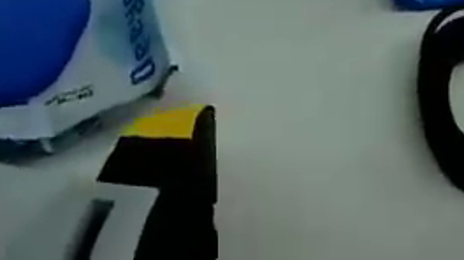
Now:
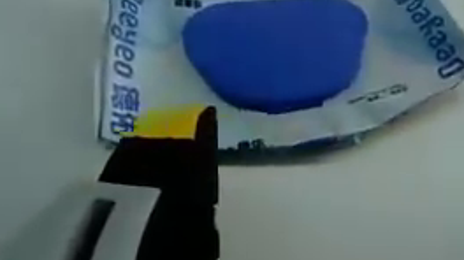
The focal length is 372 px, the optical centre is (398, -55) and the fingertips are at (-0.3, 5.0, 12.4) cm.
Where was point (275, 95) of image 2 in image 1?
out of view
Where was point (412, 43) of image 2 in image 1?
[118, 33]
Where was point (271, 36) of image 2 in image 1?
[2, 23]
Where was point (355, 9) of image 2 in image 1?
out of view
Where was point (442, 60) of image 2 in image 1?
[138, 59]
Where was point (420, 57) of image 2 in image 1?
[120, 52]
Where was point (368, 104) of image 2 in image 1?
[57, 107]
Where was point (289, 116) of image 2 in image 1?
out of view
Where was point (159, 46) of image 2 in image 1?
out of view
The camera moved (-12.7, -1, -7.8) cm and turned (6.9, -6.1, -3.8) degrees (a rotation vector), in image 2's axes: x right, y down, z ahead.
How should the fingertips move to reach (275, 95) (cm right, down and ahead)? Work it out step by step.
Same point in image 1: out of view, so can't triangulate
Estimated depth ≈ 17.1 cm
Right of the camera ≈ -6.3 cm
Down from the camera ≈ 7.7 cm
From the fingertips = (right, down, depth) − fingertips = (-6.3, 7.7, 17.1) − (-0.3, 5.0, 12.4) = (-6.0, 2.7, 4.7) cm
Would closing now pinch that exact spot? no
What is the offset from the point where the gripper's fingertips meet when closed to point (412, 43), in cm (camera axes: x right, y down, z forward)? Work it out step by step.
Same point in image 1: (118, 33)
Lens distortion: too large to triangulate
Estimated depth ≈ 21.9 cm
Right of the camera = (x − centre x) × depth ÷ focal length = (412 − 398) × 21.9 ÷ 372 = 0.8 cm
Down from the camera = (y − centre y) × depth ÷ focal length = (43 − (-55)) × 21.9 ÷ 372 = 5.8 cm
From the fingertips = (right, down, depth) − fingertips = (0.8, 5.8, 21.9) − (-0.3, 5.0, 12.4) = (1.1, 0.8, 9.5) cm
Would closing now pinch that exact spot? no
